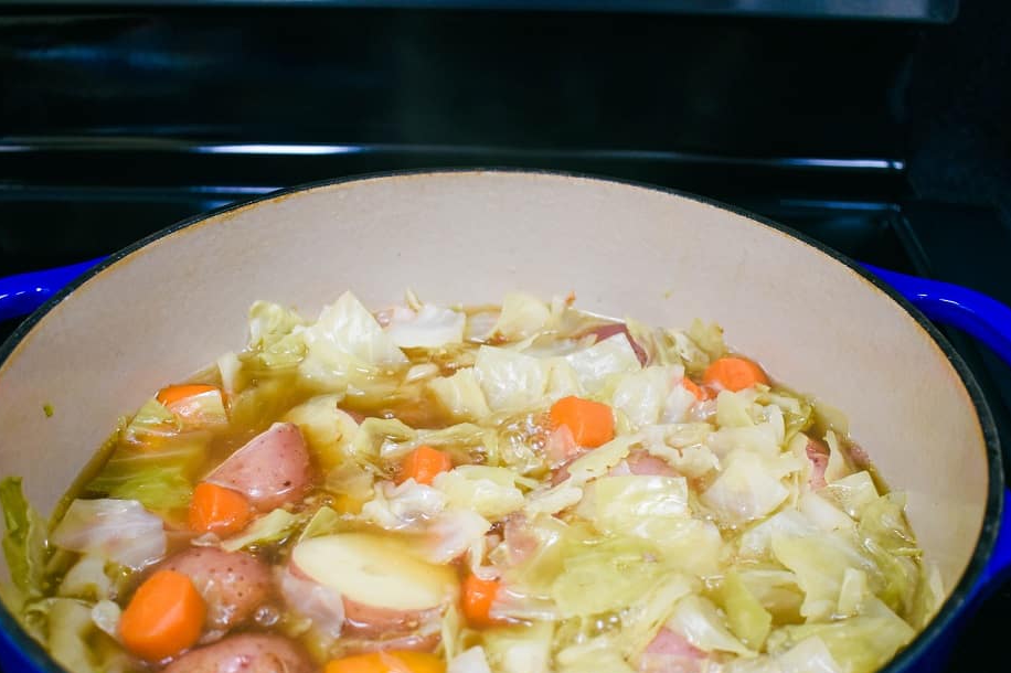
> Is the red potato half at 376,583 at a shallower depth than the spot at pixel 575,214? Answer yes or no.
Yes
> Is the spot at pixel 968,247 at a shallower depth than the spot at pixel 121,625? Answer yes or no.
No
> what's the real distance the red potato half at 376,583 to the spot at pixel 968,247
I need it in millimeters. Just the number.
289
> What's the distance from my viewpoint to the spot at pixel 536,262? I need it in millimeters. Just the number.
574
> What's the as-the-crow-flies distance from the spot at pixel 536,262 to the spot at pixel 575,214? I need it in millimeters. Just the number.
28
